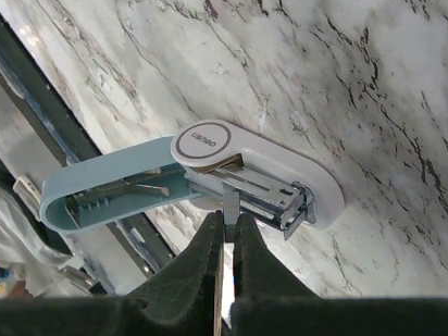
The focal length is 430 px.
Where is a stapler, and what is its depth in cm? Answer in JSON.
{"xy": [216, 160], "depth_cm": 15.0}
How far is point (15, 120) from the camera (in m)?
0.469
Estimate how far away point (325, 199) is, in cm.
14.4
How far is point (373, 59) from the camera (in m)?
0.105
